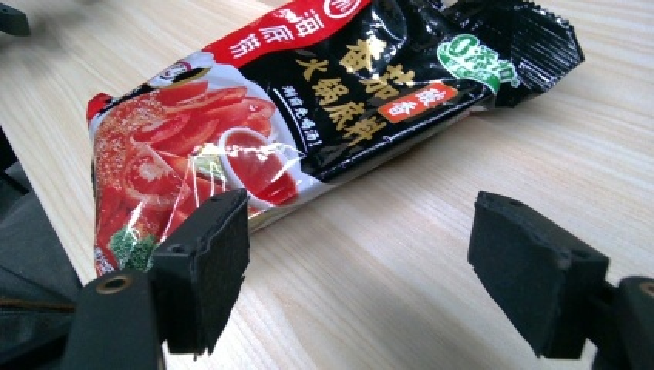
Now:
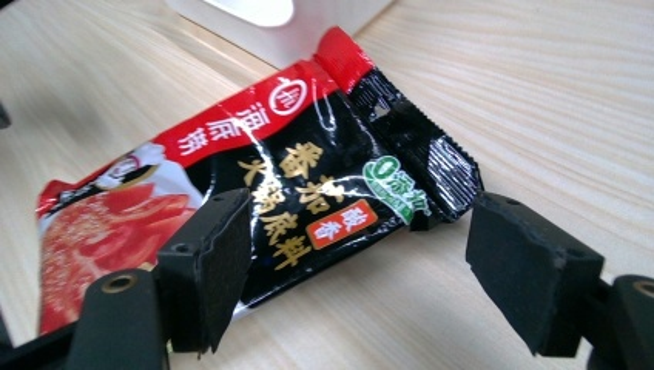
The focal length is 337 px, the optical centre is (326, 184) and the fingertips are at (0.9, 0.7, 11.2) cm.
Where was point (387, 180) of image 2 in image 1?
[465, 56]
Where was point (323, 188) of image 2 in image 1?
[390, 77]
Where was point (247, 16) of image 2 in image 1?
out of view
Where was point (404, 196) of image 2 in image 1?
[489, 67]
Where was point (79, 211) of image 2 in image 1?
[131, 107]
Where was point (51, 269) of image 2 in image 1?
[108, 154]
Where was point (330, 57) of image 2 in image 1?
out of view
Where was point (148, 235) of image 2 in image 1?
[207, 119]
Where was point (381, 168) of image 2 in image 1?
[458, 47]
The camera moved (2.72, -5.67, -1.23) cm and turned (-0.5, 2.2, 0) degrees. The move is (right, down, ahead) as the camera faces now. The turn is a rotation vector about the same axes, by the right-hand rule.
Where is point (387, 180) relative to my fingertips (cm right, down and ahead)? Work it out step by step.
Same point in image 1: (465, 56)
Lens distortion: small
With the camera's turn undone = (465, 56) rotated by (0.5, -2.2, 0) degrees = (451, 55)
Disparity in y = 55 - 180 = -125 px
Pixels from centre = 55 - 184 = -129 px
Depth = (focal length * move down - pixels from centre * move ahead) / disparity = (337 * (-5.67) - (-129) * (-1.23)) / (-125) = (-1910.79 - 158.67) / (-125) = -2069.46 / (-125) = 16.6 cm
Right of the camera = (x - centre x) * depth / focal length = (387 - 326) * 16.6 / 337 = 3.0 cm
Down from the camera = (y - centre y) * depth / focal length = (180 - 184) * 16.6 / 337 = -0.2 cm
Offset = (right, down, depth) - fingertips = (3.0, -0.2, 16.6) - (0.9, 0.7, 11.2) = (2.1, -0.9, 5.4) cm
Would closing now pinch that exact spot? no
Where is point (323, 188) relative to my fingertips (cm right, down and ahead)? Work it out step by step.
Same point in image 1: (390, 77)
Lens distortion: small
With the camera's turn undone = (390, 77) rotated by (0.5, -2.2, 0) degrees = (377, 74)
Disparity in y = 74 - 188 = -114 px
Pixels from centre = 74 - 184 = -110 px
Depth = (focal length * move down - pixels from centre * move ahead) / disparity = (337 * (-5.67) - (-110) * (-1.23)) / (-114) = (-1910.79 - 135.3) / (-114) = -2046.09 / (-114) = 17.9 cm
Right of the camera = (x - centre x) * depth / focal length = (323 - 326) * 17.9 / 337 = -0.2 cm
Down from the camera = (y - centre y) * depth / focal length = (188 - 184) * 17.9 / 337 = 0.2 cm
Offset = (right, down, depth) - fingertips = (-0.2, 0.2, 17.9) - (0.9, 0.7, 11.2) = (-1.1, -0.5, 6.7) cm
Would closing now pinch that exact spot? no
